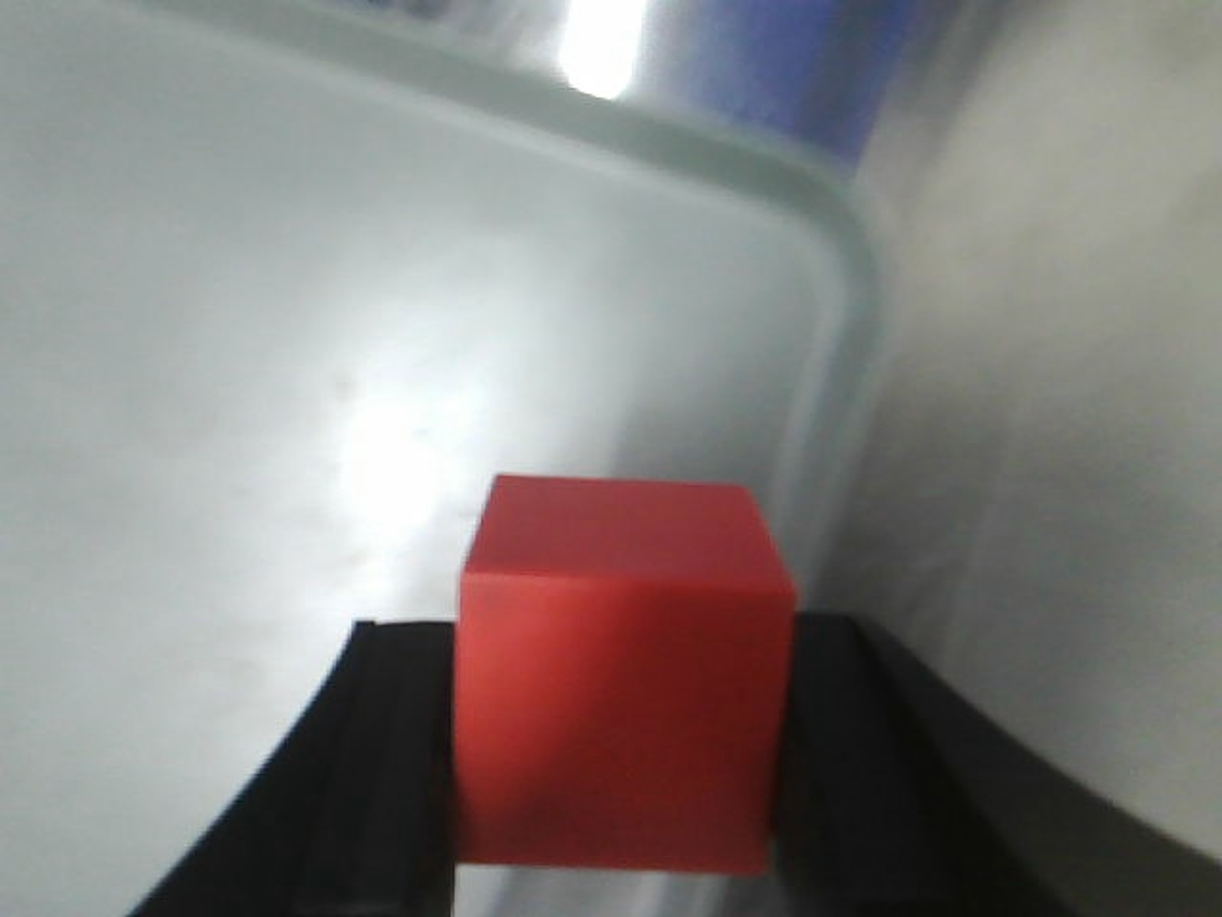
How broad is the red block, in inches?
1.3 inches.
